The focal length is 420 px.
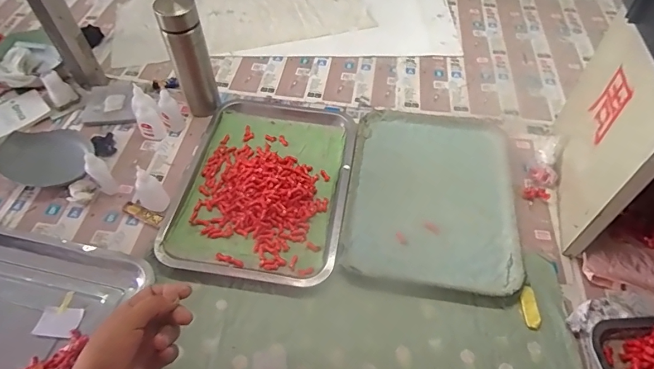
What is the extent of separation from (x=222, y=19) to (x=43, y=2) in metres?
0.40

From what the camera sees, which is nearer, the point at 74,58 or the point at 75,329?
the point at 75,329

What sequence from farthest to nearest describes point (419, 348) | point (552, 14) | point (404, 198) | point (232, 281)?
point (552, 14) → point (404, 198) → point (232, 281) → point (419, 348)

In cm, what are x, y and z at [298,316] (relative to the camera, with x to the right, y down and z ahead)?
(-3.9, 17.7, 56.7)

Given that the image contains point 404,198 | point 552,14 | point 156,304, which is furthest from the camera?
point 552,14

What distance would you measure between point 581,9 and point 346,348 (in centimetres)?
105.2

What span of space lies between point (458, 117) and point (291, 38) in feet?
1.42

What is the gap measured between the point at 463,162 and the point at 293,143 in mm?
304

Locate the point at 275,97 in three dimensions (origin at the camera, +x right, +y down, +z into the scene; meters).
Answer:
(-0.105, -0.177, 0.853)

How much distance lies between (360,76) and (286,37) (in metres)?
0.22

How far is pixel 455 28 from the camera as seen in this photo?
995 millimetres

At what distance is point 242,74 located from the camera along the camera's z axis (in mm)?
895

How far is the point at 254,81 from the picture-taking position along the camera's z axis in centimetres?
88.8

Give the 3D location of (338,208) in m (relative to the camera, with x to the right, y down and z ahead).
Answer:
(0.018, 0.038, 0.659)

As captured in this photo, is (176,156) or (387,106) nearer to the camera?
(176,156)

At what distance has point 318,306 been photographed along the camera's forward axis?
22.65 inches

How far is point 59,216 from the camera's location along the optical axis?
0.67 metres

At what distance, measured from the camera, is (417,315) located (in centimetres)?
56.4

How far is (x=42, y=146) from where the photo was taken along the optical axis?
723 mm

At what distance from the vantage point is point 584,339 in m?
0.55

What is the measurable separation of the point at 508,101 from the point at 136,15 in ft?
2.94

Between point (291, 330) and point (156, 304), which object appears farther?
point (291, 330)

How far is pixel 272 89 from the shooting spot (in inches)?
34.16
